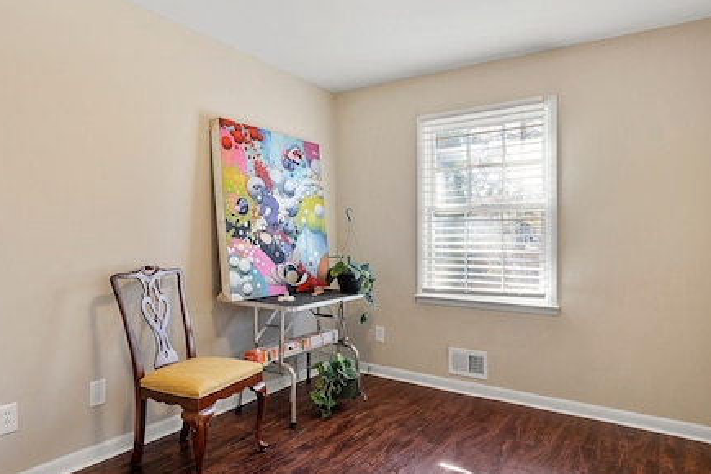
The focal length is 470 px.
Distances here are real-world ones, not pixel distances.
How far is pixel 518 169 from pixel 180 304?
2.37 m

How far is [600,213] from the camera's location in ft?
9.78

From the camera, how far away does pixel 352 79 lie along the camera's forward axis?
12.5ft

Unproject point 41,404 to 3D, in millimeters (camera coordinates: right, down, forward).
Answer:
(-1461, 781, 2203)

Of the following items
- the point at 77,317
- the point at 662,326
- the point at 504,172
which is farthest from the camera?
the point at 504,172

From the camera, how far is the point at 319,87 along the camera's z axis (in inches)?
156

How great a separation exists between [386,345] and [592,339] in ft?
5.04

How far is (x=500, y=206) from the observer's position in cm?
333

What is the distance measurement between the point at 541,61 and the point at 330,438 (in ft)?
9.07

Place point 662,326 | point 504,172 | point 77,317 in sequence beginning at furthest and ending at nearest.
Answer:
point 504,172 > point 662,326 > point 77,317

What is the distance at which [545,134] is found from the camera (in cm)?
316

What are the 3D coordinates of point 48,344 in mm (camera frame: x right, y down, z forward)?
(-1444, 503, 2225)

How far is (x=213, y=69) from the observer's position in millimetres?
3046

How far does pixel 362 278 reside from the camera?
3.49 metres

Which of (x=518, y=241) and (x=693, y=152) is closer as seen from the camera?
(x=693, y=152)

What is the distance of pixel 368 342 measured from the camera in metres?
3.96

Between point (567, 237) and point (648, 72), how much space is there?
1.08 metres

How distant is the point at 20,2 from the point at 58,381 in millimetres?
1755

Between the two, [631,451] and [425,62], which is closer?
[631,451]

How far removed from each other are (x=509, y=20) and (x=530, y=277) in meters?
1.63

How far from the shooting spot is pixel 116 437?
2505 millimetres

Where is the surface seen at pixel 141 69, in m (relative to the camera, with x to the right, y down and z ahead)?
(-1.19, -0.93, 2.64)
